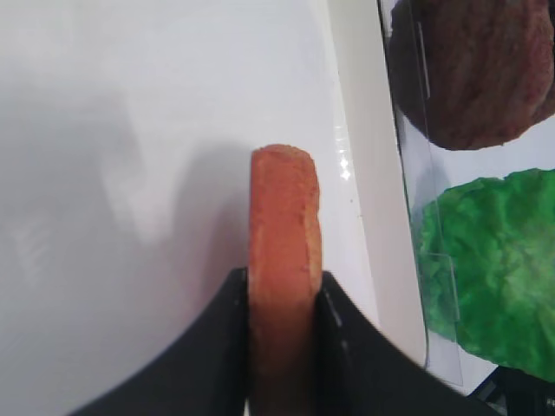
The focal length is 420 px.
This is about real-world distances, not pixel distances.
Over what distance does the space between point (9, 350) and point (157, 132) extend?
83mm

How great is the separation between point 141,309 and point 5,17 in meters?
0.103

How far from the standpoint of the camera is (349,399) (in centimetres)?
6.4

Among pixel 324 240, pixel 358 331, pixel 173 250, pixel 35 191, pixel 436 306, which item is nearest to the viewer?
pixel 358 331

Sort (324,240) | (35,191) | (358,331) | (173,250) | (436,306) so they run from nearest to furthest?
(358,331) → (35,191) → (173,250) → (324,240) → (436,306)

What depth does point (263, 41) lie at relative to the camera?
184mm

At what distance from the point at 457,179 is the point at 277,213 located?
23.3 cm

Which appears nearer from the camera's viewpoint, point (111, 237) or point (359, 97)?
point (111, 237)

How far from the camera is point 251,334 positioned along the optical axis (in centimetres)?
9.3

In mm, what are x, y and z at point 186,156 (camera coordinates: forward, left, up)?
(162, 35, 12)

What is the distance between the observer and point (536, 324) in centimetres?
23.2

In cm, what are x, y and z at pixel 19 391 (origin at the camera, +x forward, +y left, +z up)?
(13.1, 8.0, -6.2)

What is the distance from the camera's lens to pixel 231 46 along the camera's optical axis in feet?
0.572

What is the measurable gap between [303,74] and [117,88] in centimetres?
8.7

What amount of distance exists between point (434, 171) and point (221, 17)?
0.580 feet

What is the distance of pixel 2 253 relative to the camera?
128 mm

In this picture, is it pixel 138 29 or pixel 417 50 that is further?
pixel 417 50

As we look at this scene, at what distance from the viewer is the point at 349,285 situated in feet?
0.714

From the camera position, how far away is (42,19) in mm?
132

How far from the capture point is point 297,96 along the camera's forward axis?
196mm

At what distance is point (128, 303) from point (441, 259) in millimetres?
180

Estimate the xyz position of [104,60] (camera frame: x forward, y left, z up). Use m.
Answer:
(0.143, 0.058, 0.043)

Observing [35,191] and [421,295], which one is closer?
[35,191]
